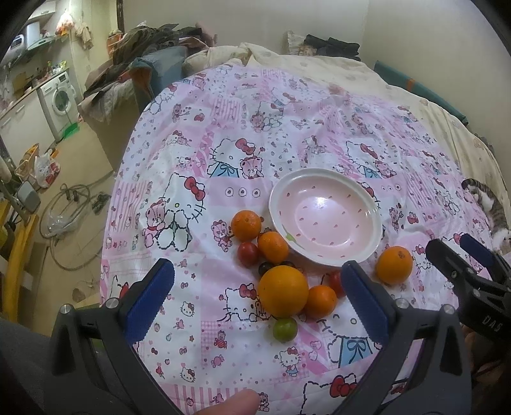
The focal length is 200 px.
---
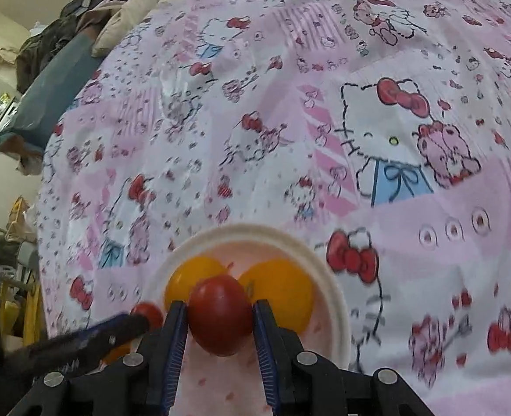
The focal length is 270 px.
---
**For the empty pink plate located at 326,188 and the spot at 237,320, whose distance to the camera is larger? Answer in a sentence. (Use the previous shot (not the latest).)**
As for the empty pink plate located at 326,188 and the spot at 237,320, the farther away is the empty pink plate located at 326,188.

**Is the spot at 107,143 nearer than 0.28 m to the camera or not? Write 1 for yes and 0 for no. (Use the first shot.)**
0

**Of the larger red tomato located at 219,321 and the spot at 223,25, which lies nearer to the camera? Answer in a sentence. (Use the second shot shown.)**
Between the larger red tomato located at 219,321 and the spot at 223,25, the one more in the foreground is the larger red tomato located at 219,321.

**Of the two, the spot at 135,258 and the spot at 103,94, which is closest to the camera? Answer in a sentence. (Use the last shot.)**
For the spot at 135,258 versus the spot at 103,94, closer to the camera is the spot at 135,258.

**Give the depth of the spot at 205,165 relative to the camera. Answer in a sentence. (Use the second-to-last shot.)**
The range from the camera to the spot at 205,165 is 0.356 m.

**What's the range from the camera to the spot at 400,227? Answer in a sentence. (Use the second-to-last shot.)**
Looking through the camera, the spot at 400,227 is about 0.320 m away.

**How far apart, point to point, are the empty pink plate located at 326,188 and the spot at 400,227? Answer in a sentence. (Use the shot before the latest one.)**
The direct distance between the empty pink plate located at 326,188 and the spot at 400,227 works out to 0.182 m.

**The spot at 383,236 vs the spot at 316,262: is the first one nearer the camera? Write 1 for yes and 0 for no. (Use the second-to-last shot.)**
0

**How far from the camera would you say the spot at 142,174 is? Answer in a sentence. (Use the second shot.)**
Seen from the camera, the spot at 142,174 lies at a depth of 0.339 m.

